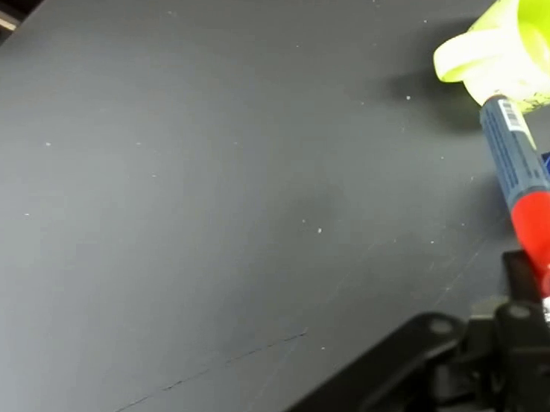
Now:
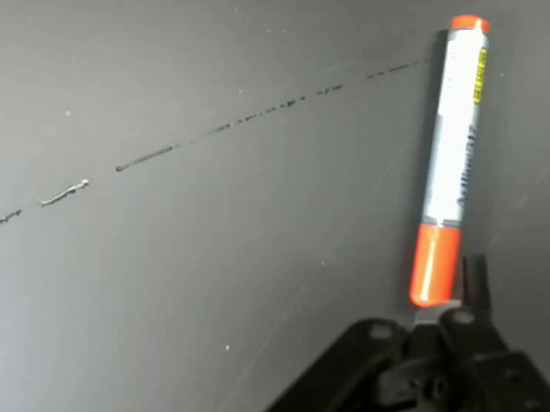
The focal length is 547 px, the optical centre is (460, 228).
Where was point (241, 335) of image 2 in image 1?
out of view
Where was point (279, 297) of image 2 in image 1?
out of view
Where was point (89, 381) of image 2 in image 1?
out of view
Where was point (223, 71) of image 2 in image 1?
[122, 371]
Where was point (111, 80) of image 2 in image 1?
[44, 388]
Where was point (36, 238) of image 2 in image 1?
out of view
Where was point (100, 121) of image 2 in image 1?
out of view
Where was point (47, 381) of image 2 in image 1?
out of view
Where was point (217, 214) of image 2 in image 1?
out of view
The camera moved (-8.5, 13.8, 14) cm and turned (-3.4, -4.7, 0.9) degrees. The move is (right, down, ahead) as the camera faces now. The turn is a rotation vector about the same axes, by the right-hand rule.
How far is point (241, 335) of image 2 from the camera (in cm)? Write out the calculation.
In image 1: out of view, so can't triangulate
Depth: about 23.4 cm
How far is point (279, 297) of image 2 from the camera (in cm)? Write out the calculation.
In image 1: out of view, so can't triangulate
Depth: about 23.8 cm
